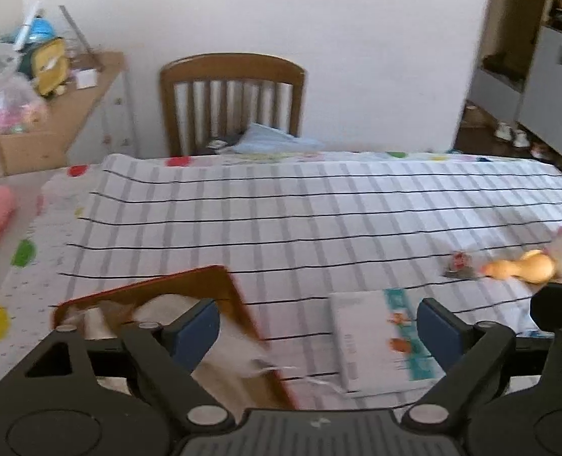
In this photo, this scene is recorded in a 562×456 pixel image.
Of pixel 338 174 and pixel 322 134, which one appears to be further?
pixel 322 134

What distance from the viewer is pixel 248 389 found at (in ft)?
0.883

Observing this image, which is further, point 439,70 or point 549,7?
point 549,7

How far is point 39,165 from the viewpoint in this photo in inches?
23.39

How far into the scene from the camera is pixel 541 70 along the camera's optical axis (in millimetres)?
1995

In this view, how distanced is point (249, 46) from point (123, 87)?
420mm

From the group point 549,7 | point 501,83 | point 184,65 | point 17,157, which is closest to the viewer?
point 17,157

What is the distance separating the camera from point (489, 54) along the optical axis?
261.3 cm

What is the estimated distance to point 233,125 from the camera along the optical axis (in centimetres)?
121.1

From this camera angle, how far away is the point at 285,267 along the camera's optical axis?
44.6cm

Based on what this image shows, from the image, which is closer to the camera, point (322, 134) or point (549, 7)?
point (322, 134)

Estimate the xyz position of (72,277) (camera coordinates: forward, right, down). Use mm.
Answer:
(411, -257, 61)

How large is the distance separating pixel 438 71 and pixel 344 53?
0.393 m

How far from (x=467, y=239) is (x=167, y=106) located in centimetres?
98.1

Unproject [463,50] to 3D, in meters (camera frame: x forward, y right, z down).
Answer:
(1.211, 0.690, -0.684)

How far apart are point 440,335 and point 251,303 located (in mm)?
298

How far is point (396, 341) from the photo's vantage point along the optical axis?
1.111 feet

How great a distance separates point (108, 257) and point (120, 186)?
136 millimetres

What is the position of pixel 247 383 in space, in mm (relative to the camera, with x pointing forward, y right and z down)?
(273, -28, 120)

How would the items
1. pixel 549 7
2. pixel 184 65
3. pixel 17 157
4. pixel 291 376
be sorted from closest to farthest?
pixel 291 376, pixel 17 157, pixel 184 65, pixel 549 7

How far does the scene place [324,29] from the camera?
1.109 m

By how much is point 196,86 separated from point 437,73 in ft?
2.901

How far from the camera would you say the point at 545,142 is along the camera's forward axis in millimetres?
2114
